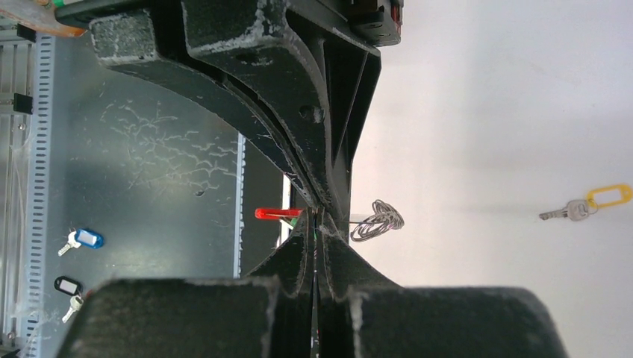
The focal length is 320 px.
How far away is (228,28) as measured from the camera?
0.197ft

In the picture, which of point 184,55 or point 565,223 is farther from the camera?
point 565,223

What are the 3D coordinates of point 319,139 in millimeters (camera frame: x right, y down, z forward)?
(0, -13, 107)

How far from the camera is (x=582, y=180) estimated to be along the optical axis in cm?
38.8

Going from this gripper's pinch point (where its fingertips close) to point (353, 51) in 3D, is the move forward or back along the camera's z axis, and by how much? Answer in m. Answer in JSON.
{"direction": "back", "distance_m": 0.040}

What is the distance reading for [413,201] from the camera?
424 mm

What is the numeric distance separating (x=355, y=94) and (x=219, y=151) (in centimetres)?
37.8

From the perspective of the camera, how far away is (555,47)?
0.395 metres

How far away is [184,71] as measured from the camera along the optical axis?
0.242 feet

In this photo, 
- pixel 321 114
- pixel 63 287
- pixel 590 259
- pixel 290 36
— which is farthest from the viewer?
pixel 63 287

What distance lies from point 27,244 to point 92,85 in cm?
28.6

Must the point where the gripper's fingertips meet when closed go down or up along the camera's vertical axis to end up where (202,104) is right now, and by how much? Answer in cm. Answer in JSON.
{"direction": "up", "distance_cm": 3.9}

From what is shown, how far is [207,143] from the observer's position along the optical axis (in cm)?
47.3

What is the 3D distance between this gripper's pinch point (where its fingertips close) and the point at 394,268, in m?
0.313

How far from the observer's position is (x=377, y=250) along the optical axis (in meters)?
0.432

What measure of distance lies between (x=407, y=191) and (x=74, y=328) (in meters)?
0.419

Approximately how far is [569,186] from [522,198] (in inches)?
2.16

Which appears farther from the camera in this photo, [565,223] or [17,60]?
[17,60]

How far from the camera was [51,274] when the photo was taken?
520mm

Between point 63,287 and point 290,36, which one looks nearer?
point 290,36

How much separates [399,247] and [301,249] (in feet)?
1.170

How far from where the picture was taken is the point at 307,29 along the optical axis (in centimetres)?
7.4

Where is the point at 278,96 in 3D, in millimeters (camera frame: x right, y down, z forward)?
(-11, -22, 84)

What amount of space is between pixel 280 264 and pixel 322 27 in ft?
0.196

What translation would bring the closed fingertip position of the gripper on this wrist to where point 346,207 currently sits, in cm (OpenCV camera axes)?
(1.5, -0.3, 1.1)

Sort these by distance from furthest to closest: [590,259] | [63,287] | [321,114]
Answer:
[63,287], [590,259], [321,114]

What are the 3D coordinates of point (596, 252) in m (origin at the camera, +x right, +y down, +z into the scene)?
(0.334, 0.089, 0.384)
